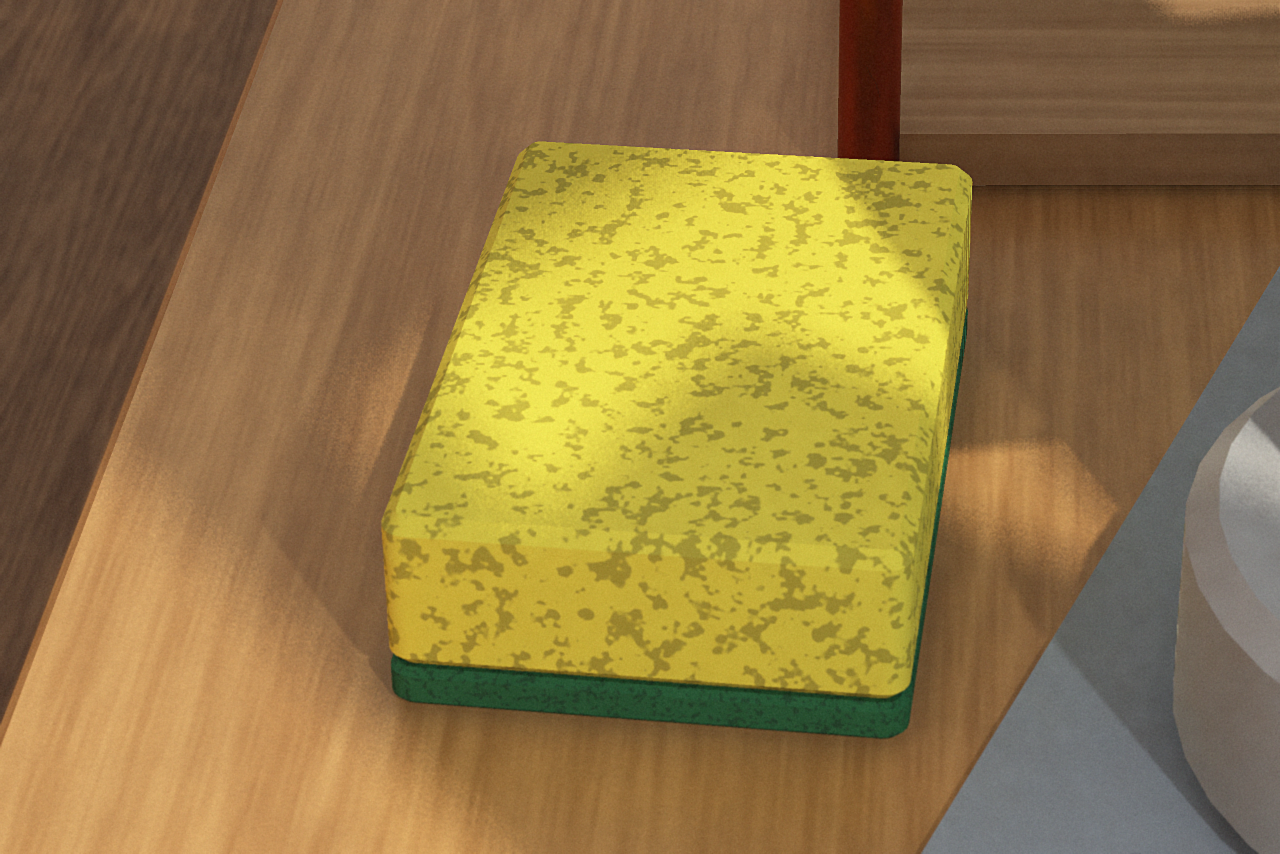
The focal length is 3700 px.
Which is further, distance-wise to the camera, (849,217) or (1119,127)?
(1119,127)

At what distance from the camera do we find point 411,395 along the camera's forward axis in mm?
567

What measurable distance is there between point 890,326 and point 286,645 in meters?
0.096

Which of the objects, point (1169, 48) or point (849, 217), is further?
point (1169, 48)

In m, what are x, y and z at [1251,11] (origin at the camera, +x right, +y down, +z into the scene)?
(0.107, -0.073, 0.648)

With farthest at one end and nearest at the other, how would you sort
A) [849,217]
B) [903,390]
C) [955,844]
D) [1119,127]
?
[1119,127]
[849,217]
[903,390]
[955,844]

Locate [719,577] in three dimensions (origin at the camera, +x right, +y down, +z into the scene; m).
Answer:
(0.010, 0.020, 0.481)

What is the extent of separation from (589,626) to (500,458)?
0.027 metres

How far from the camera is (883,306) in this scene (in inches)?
20.80

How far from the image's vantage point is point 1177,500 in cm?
53.7

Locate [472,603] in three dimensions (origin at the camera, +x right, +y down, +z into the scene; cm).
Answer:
(-2.2, 2.3, 48.9)

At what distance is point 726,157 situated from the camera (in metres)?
0.567

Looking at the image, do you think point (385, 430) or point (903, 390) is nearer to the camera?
point (903, 390)

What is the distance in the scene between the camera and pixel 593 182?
0.561m

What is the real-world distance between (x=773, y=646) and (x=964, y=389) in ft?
0.305

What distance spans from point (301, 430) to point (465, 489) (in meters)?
0.074

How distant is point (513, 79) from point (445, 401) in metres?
0.157

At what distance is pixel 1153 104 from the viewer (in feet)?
2.033

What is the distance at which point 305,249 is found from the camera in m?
0.605

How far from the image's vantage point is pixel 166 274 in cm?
202.1

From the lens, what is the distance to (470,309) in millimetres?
530

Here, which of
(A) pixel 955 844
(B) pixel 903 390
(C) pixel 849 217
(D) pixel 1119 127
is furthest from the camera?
(D) pixel 1119 127

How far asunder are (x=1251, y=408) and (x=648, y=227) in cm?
10.0
